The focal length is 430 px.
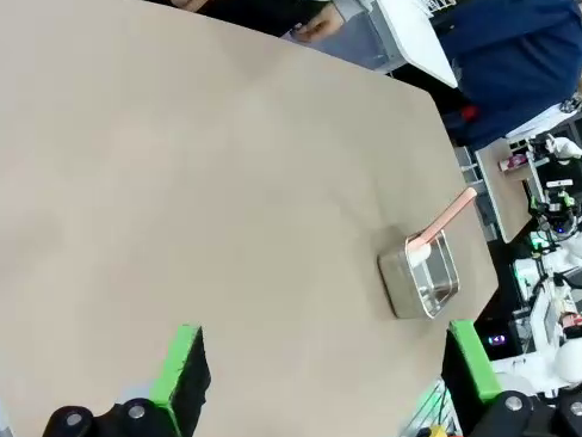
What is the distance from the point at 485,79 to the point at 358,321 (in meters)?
1.50

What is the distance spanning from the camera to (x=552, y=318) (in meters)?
2.22

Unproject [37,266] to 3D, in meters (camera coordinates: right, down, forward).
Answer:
(-0.184, 0.035, 0.277)

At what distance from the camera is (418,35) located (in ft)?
4.76

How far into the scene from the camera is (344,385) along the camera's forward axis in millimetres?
491

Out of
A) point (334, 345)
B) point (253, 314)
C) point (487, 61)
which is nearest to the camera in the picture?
point (253, 314)

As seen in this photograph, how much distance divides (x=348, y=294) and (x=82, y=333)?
351 mm

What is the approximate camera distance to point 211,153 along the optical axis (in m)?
0.45

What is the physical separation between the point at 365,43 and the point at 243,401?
265.7 centimetres

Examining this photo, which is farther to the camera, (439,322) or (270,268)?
(439,322)

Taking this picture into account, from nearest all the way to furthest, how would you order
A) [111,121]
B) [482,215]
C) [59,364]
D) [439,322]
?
[59,364] < [111,121] < [439,322] < [482,215]

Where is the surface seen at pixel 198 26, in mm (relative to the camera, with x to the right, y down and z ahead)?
(-115, -232, 487)

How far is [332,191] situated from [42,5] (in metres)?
0.43

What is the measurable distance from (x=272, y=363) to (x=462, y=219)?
75.9 centimetres

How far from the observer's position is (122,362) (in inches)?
12.01

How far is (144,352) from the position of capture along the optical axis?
322 millimetres

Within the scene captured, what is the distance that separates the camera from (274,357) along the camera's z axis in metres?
0.42

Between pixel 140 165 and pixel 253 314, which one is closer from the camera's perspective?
pixel 140 165

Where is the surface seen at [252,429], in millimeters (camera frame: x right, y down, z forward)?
(-39, 197, 373)

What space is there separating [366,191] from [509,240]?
1575mm

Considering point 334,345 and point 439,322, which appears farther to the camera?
point 439,322

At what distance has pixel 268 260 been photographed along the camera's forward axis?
46.5 centimetres

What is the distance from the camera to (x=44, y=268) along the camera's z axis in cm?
28.1
